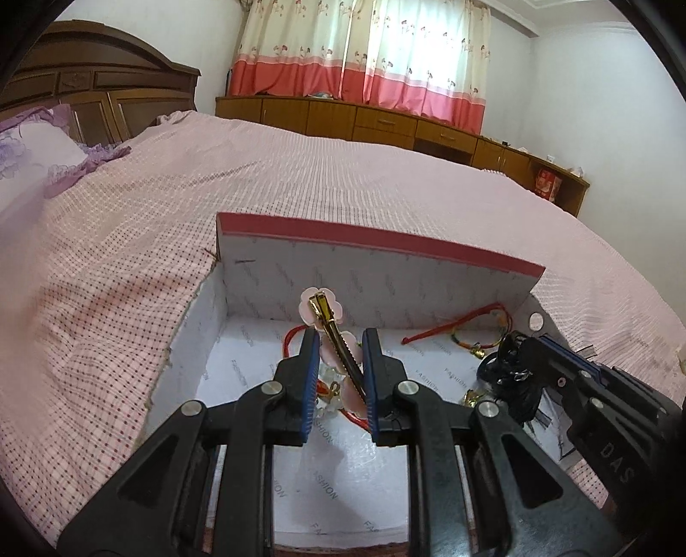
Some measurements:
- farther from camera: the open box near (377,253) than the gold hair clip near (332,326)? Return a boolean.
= True
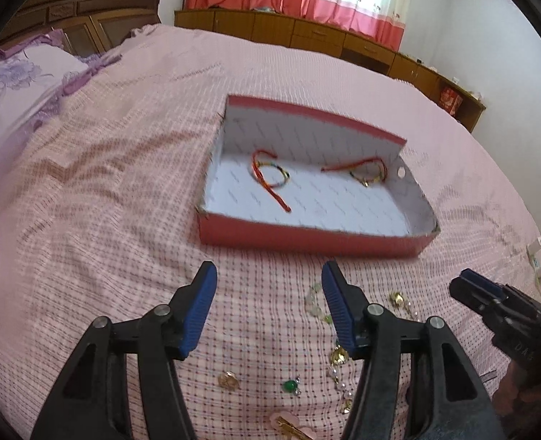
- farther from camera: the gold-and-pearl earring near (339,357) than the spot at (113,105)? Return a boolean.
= False
